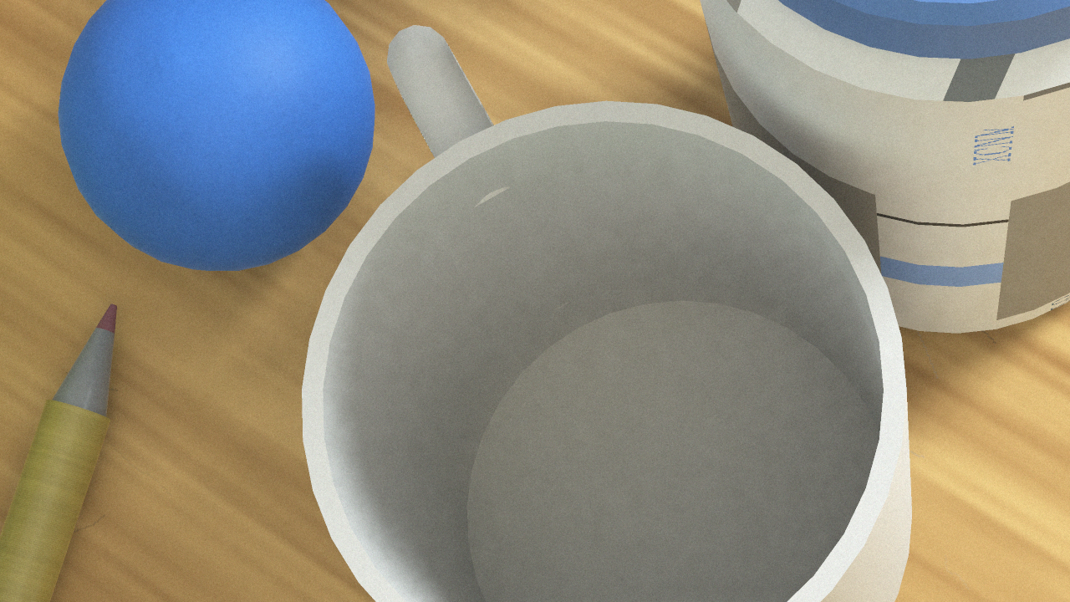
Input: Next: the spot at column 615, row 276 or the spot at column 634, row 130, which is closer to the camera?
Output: The spot at column 634, row 130.
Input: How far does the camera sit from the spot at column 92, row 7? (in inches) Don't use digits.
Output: Eighteen inches.
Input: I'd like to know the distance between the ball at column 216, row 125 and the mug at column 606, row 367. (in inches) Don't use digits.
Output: Three inches.
